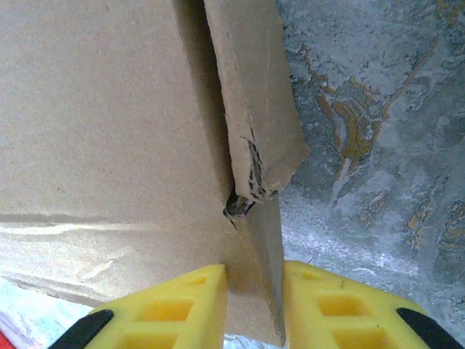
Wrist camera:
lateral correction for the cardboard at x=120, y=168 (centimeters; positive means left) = +5
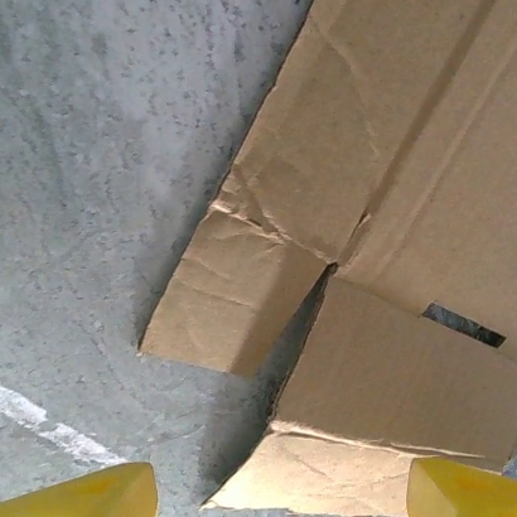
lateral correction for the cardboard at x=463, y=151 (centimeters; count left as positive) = -6
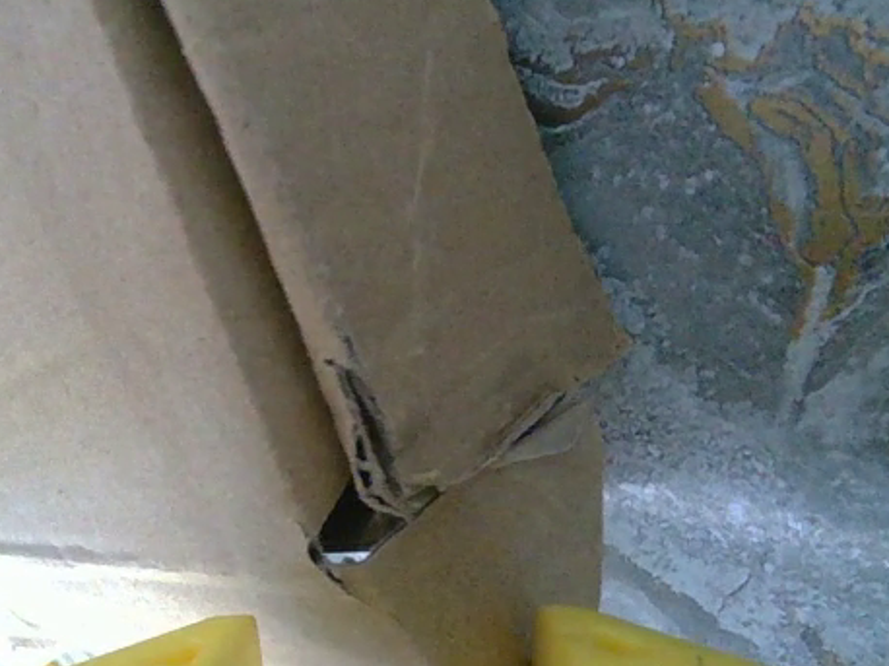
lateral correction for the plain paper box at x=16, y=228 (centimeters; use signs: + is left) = +6
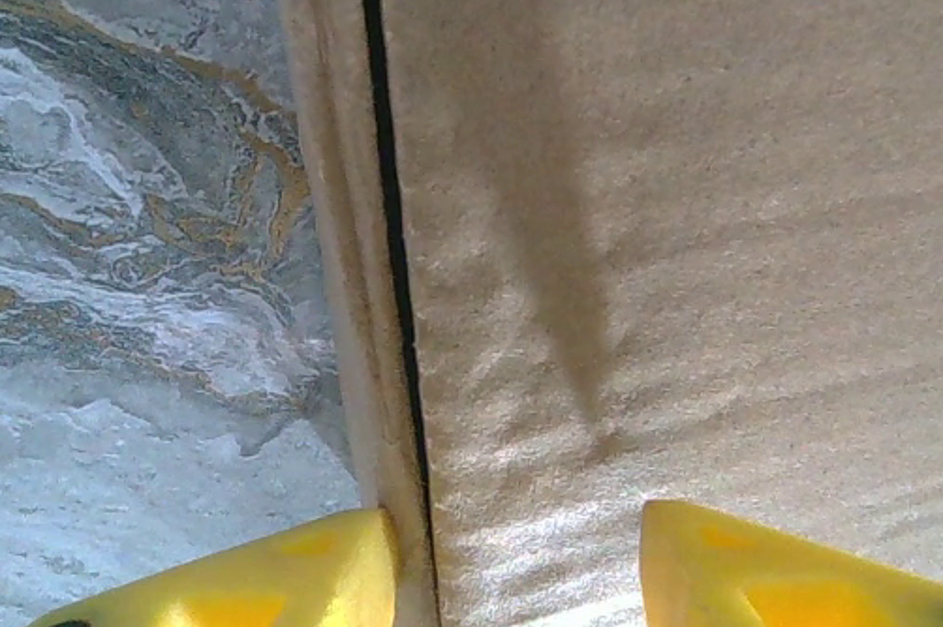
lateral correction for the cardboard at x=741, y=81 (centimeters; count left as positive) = -4
